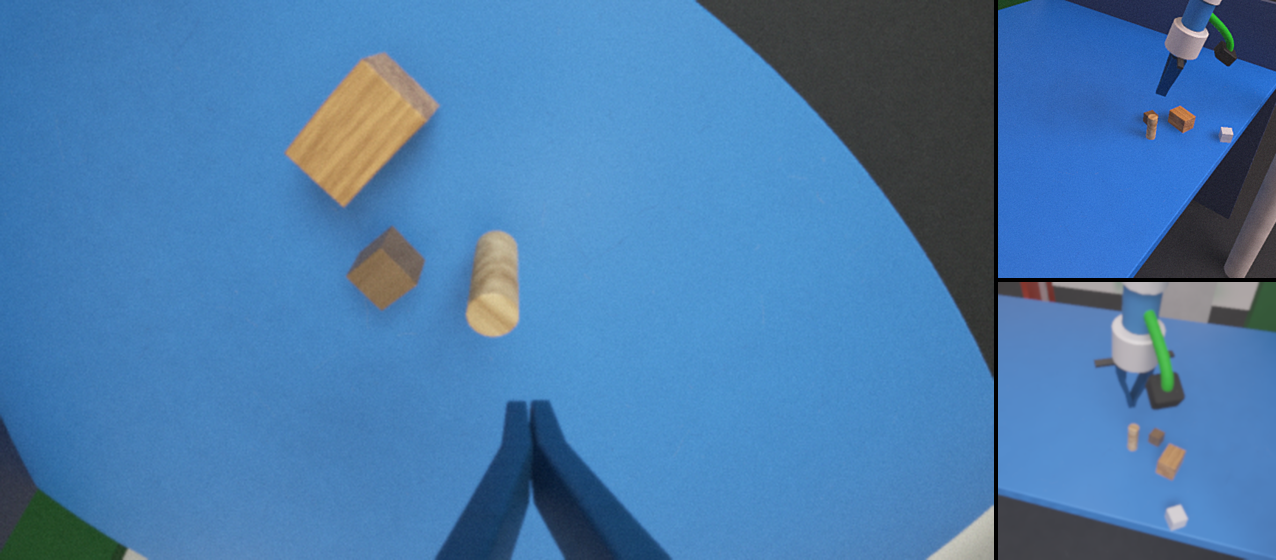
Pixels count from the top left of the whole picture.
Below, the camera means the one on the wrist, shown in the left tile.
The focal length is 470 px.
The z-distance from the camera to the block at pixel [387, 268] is 8.9 inches.
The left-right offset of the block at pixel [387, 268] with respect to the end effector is 2.4 inches left.
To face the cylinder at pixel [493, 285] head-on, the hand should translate 0.3 inches left and 0.8 inches up.
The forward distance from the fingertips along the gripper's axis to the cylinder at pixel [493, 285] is 3.0 inches.
